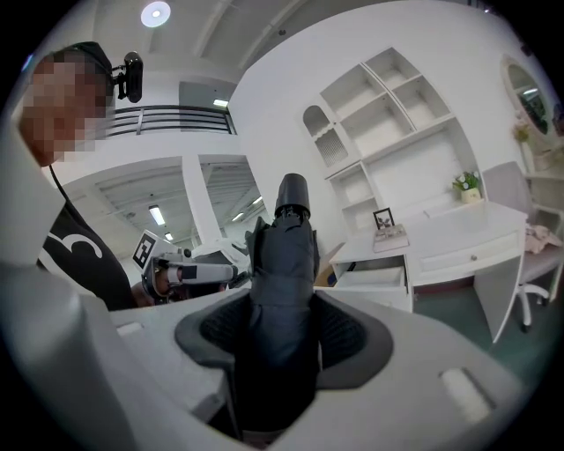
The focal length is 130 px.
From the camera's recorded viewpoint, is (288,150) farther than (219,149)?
No

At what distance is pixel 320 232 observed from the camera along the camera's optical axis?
1446 mm

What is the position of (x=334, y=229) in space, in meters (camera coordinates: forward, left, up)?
(1.315, -0.533, -0.051)

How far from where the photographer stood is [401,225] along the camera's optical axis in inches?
24.63

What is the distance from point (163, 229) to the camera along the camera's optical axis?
345.4cm

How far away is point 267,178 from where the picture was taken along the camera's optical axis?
1826 mm

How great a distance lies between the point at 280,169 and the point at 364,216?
1.124 meters

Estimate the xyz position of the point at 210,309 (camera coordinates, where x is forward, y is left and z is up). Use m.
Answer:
(0.065, 0.043, -0.050)

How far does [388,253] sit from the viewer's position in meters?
0.520

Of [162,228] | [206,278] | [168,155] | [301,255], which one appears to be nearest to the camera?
[301,255]

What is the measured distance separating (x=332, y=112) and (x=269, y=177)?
1.176 metres

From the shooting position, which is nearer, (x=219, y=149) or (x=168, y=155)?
(x=168, y=155)

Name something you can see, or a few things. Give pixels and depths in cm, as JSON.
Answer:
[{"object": "black folded fabric umbrella", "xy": [284, 264], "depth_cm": 9.6}]

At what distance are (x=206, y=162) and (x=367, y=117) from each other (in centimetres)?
207.5

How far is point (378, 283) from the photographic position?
2.039 ft

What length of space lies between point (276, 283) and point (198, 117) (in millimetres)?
3109

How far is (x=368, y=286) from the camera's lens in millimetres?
636

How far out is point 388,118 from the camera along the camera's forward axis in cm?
70.4
